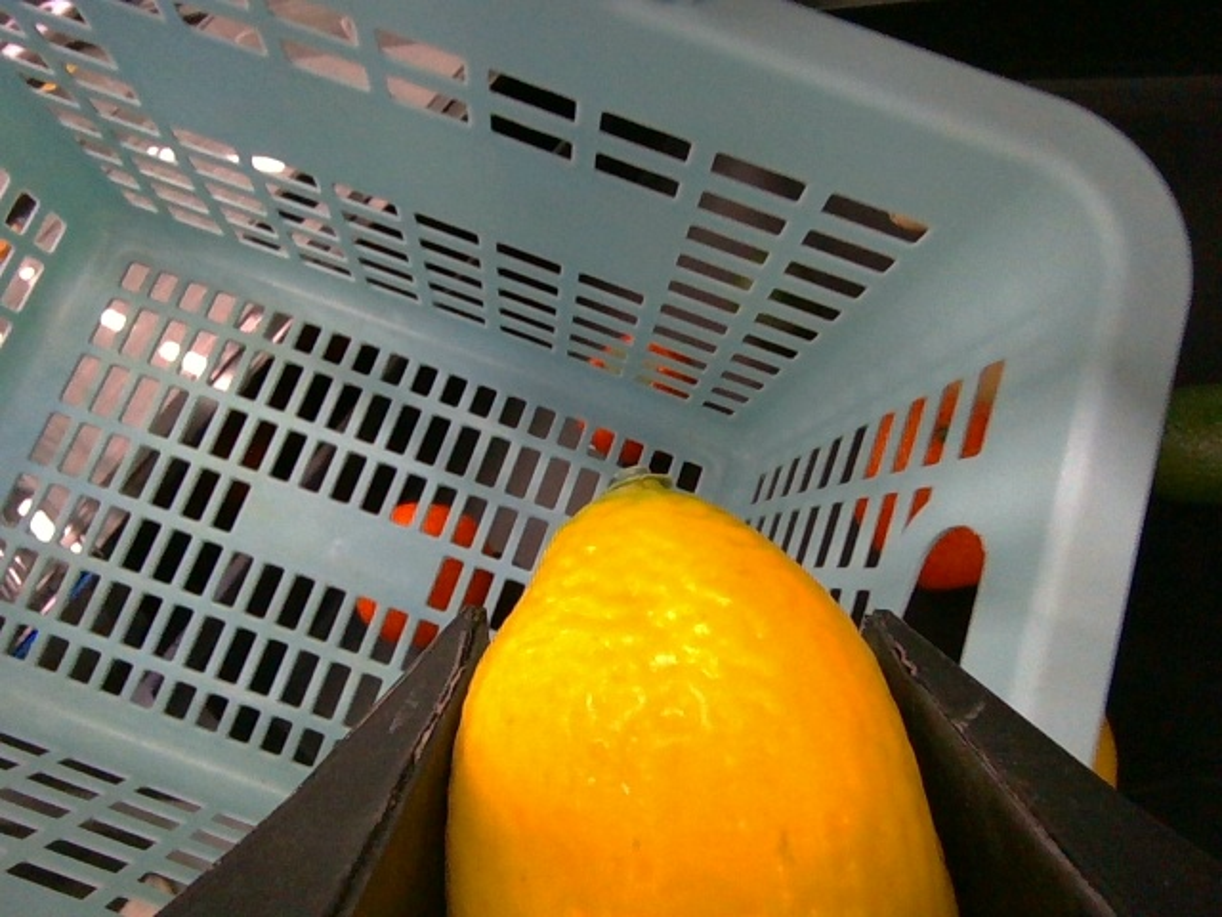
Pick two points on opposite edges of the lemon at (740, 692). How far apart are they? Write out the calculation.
Real size ≈ 4.4 cm
Edge pixels: (468, 692), (888, 692)
Apparent size = 888 - 468 = 420 px
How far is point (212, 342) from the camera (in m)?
0.329
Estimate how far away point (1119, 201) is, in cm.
15.7
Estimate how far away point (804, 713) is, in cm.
6.9
